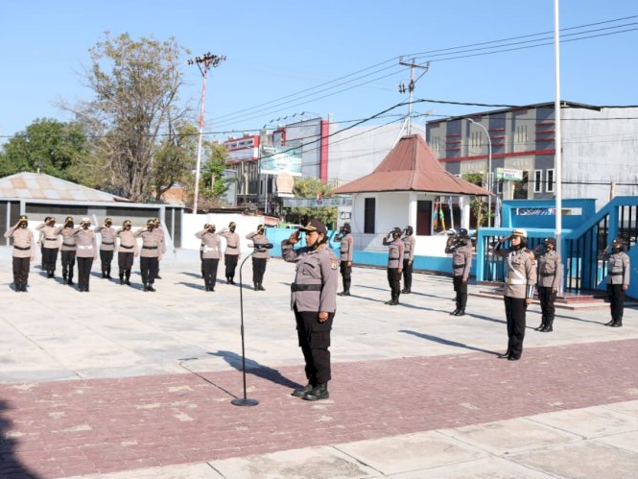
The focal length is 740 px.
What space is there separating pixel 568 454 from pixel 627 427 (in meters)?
1.25

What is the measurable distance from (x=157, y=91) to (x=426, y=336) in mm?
36457

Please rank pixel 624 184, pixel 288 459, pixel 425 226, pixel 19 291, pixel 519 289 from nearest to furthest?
pixel 288 459, pixel 519 289, pixel 19 291, pixel 425 226, pixel 624 184

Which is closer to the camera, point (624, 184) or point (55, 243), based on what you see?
point (55, 243)

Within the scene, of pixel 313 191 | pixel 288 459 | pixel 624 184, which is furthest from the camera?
pixel 313 191

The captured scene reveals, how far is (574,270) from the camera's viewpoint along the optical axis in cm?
2186

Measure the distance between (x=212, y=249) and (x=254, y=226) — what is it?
69.7 feet

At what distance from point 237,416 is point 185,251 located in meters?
23.7

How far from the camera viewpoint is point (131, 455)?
18.3 feet

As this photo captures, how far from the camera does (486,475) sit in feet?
17.8

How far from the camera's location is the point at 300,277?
25.3ft

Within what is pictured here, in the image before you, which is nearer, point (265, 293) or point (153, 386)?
point (153, 386)

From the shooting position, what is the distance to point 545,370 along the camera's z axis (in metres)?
9.75

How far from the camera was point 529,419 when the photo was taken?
23.3 feet

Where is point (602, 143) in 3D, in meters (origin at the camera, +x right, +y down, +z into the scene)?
(21.26, -7.18, 55.18)

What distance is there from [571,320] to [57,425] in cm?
1188

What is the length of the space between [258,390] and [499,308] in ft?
33.5

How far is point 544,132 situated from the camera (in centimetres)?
5643

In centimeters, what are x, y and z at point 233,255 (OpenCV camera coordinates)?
(-231, 44, 1994)

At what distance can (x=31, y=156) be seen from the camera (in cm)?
6968

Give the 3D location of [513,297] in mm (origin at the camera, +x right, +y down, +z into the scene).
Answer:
(2781, 822, 10526)

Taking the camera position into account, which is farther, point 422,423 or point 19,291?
point 19,291

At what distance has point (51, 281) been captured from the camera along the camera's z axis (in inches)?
775
